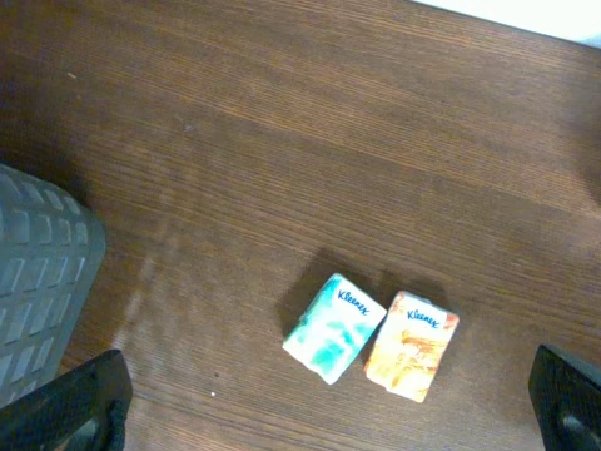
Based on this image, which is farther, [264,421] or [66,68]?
[66,68]

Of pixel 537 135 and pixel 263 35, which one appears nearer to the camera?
pixel 537 135

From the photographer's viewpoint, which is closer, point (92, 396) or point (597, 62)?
point (92, 396)

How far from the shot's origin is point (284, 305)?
364 millimetres

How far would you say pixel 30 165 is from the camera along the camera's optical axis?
0.407 meters

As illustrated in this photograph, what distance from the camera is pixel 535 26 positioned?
1.142 ft

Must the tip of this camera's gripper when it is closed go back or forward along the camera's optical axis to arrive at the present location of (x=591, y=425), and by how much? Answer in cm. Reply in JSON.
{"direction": "back", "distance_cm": 2.5}

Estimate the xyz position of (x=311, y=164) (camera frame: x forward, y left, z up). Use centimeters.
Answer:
(37.1, -1.1, 5.5)

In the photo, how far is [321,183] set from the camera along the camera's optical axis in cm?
36.8

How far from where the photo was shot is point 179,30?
1.309 feet

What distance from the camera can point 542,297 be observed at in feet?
1.095

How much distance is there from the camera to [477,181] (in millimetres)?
349

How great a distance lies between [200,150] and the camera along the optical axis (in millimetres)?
386

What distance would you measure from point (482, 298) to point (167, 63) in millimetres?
364

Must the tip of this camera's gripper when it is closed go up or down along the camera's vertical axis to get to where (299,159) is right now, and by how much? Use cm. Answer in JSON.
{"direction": "up", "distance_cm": 9.4}

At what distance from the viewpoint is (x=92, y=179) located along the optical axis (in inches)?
15.67

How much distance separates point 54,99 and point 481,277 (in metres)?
0.434

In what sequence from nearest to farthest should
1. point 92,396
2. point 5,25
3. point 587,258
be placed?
point 92,396 → point 587,258 → point 5,25

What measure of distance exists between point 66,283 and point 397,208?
27.7 centimetres

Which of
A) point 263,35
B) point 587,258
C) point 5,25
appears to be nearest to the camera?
point 587,258

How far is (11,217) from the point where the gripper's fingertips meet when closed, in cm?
24.8

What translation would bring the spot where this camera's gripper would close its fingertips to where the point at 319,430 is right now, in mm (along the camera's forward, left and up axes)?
(256, -11, -144)

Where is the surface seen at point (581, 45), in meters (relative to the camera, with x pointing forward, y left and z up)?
(0.346, -0.255, 0.163)

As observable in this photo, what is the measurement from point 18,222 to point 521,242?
37.5 centimetres

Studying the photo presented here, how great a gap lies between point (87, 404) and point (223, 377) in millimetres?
301

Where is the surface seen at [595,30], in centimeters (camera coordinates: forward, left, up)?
(32.6, -25.3, 16.8)

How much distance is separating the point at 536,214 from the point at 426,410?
0.195 m
